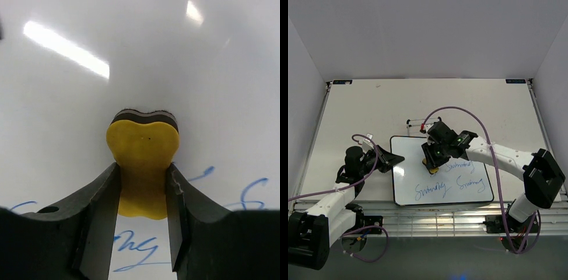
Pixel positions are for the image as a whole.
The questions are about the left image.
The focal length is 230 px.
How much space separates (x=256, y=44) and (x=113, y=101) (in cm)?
8.0

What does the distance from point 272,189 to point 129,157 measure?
0.112m

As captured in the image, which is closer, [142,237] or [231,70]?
[231,70]

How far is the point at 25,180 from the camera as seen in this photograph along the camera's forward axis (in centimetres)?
16.8

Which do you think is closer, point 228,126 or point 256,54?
point 256,54

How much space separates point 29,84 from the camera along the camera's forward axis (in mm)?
127

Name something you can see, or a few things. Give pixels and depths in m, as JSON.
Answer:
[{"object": "yellow eraser", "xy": [143, 144], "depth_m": 0.127}]

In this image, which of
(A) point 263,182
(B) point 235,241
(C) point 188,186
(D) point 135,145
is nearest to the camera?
(B) point 235,241

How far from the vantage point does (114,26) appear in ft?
0.363

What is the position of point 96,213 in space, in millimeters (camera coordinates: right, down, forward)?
(-16, 28, 87)

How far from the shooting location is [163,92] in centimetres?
12.8

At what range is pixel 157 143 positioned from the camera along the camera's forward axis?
12.6cm

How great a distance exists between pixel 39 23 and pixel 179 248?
11.5 cm

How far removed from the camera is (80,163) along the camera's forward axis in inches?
6.22

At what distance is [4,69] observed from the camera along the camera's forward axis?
12.3 cm

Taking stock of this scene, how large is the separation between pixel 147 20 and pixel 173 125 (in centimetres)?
5.4

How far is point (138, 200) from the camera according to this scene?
14.7 cm

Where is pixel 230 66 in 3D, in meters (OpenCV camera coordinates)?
(0.048, -0.039, 0.118)
